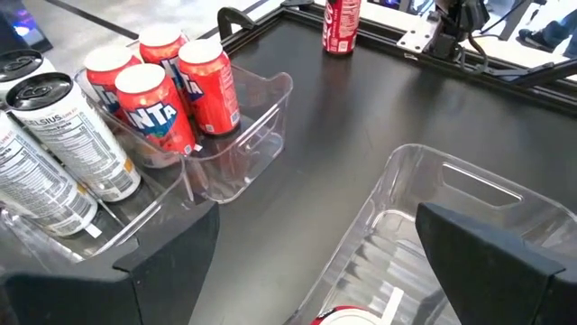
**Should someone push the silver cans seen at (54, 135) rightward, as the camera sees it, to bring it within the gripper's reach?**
yes

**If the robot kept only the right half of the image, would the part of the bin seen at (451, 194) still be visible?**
yes

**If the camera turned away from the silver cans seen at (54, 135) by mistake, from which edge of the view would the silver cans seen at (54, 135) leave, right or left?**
left

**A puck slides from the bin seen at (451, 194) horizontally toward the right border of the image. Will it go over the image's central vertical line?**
no

